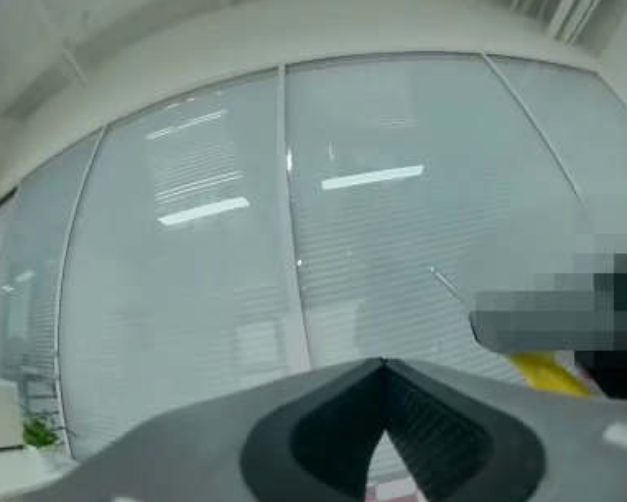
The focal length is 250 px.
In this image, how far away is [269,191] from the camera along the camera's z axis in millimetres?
800

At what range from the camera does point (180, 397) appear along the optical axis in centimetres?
63.2

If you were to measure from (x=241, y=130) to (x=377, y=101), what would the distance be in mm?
558

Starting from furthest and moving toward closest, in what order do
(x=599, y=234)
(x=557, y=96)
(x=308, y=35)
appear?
1. (x=308, y=35)
2. (x=557, y=96)
3. (x=599, y=234)

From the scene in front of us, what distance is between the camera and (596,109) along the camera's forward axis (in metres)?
0.682

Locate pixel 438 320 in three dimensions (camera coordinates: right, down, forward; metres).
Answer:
(0.312, 0.184, 0.570)

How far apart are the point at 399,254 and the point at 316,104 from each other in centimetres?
70.2

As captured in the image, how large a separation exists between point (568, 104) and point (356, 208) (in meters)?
1.331

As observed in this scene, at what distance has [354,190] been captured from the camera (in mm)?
747

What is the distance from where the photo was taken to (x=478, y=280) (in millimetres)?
577

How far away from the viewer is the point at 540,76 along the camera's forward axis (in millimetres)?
821

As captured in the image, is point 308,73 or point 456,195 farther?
point 308,73

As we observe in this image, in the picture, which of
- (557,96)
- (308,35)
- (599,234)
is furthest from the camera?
(308,35)

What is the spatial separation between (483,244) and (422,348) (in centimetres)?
35.0

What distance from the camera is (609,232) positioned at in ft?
1.637

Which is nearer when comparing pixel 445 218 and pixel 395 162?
pixel 445 218

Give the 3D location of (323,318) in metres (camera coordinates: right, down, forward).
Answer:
(0.022, 0.174, 0.636)

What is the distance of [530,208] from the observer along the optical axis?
23.89 inches

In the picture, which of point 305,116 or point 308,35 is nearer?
point 305,116

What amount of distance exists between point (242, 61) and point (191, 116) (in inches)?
17.36

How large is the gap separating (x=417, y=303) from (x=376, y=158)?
490 mm

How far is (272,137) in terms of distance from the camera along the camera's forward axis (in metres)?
0.890

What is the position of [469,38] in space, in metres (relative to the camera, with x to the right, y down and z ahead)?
(0.865, -1.308, 0.995)
